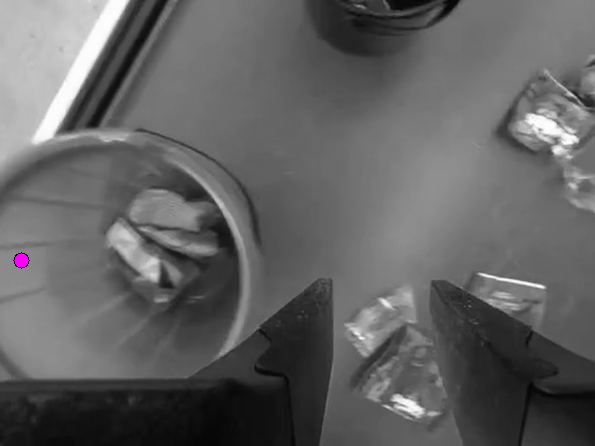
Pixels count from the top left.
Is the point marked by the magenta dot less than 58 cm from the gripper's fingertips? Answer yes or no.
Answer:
yes
